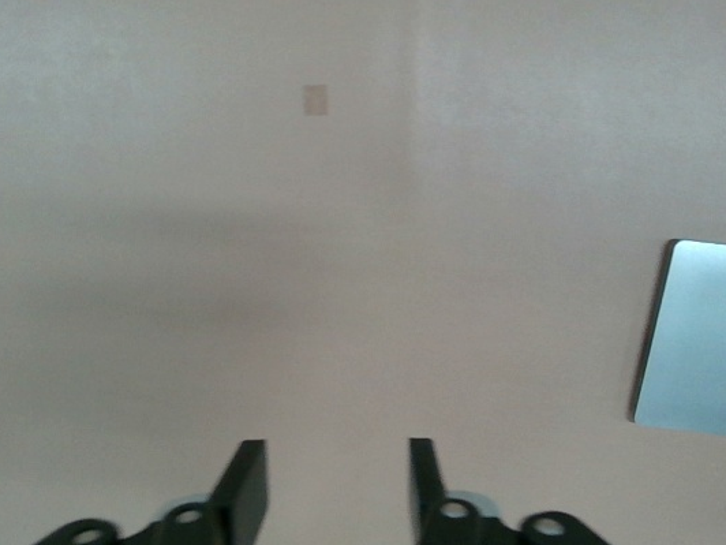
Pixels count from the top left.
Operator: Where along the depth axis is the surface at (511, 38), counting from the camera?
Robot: 50.8 centimetres
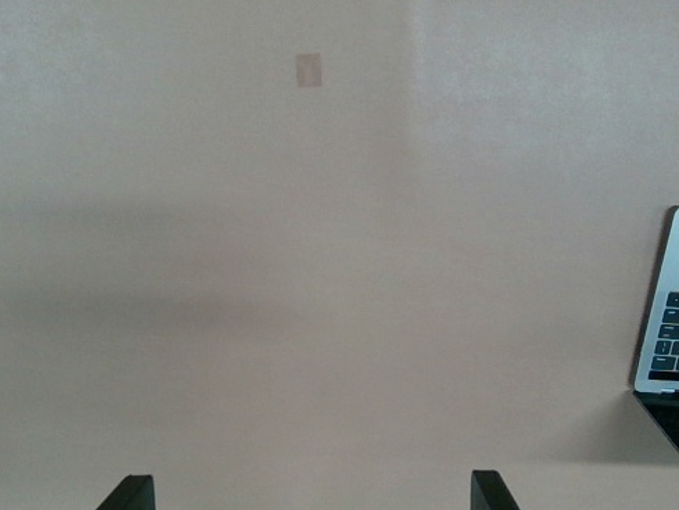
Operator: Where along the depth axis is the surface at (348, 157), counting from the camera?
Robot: 54.0 centimetres
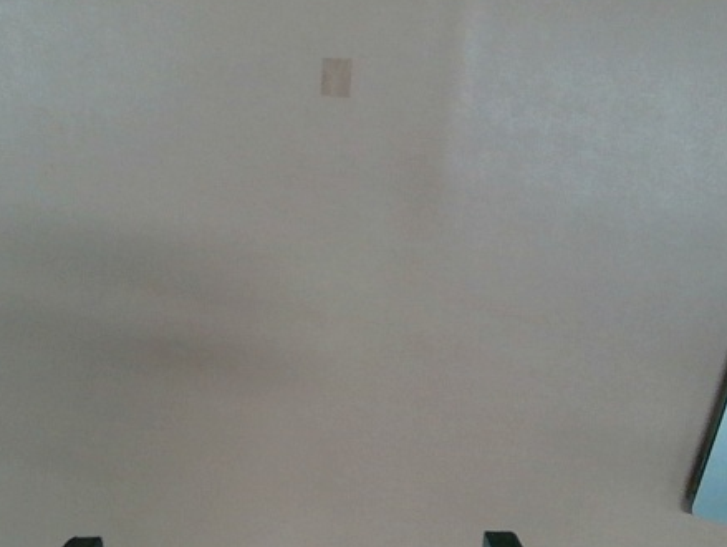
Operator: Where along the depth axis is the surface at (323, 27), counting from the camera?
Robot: 52.2 centimetres
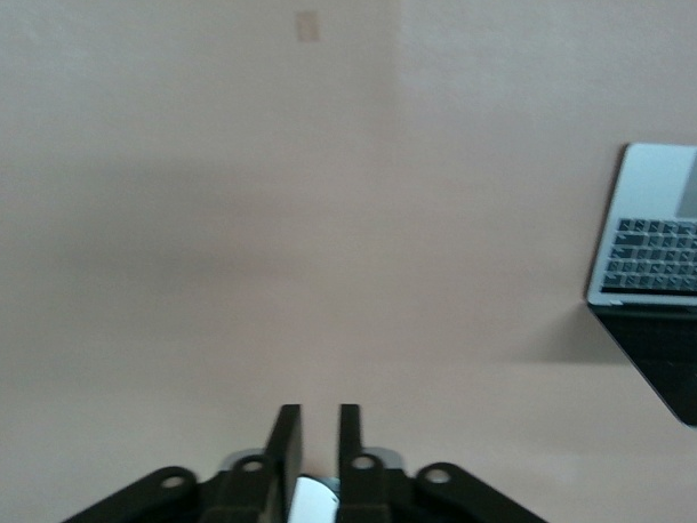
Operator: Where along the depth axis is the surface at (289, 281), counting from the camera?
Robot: 58.1 centimetres
